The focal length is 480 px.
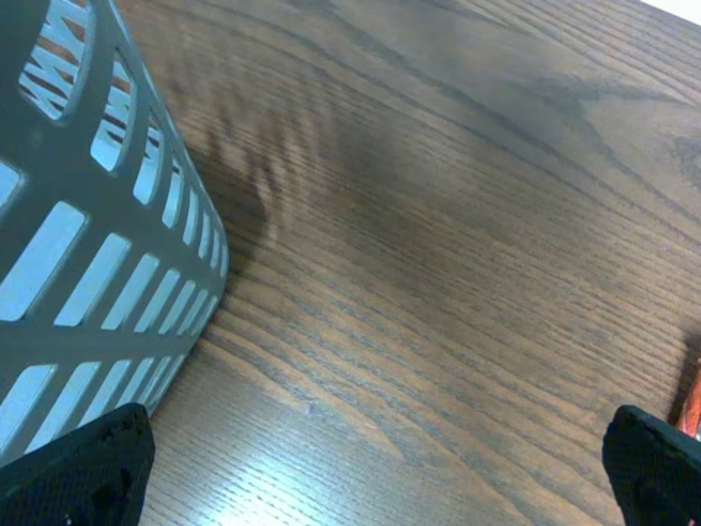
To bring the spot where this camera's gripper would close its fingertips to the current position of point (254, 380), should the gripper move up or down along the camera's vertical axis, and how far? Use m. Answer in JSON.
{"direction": "down", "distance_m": 0.032}

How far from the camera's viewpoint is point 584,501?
0.843 feet

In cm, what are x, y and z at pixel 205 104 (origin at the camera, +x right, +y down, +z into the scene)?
(-9.1, -10.0, 30.3)

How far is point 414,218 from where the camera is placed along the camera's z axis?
0.289 m

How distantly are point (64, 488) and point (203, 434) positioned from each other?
0.200m

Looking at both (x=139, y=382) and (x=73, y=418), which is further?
(x=139, y=382)

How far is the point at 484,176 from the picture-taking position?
0.968 ft

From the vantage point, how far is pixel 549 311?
27.7 centimetres

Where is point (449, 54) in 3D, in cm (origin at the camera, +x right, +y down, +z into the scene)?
(6.6, -13.9, 31.3)

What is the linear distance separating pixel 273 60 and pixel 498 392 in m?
0.250

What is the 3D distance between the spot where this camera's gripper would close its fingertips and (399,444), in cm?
18.2

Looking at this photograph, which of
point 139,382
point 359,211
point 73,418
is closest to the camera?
point 73,418

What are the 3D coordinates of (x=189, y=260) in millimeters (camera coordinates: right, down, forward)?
(-66, -1, 198)

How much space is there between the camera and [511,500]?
0.257 meters

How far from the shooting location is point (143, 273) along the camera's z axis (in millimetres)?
161

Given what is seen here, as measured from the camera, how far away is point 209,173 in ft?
0.963

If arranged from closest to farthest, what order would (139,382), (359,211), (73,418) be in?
1. (73,418)
2. (139,382)
3. (359,211)

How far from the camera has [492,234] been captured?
0.287 meters

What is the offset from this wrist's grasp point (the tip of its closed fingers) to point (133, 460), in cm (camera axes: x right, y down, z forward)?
(-4.7, 0.5, 0.0)

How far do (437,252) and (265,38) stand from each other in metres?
0.180

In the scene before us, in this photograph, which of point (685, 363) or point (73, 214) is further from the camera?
point (685, 363)

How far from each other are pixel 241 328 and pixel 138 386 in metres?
0.075

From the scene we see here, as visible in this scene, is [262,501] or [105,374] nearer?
[105,374]

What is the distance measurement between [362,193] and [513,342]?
0.415ft

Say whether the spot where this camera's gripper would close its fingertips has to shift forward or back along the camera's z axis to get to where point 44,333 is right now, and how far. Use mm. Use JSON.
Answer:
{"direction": "forward", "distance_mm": 26}

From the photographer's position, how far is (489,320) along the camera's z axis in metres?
0.276

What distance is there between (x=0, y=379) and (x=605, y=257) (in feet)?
0.968
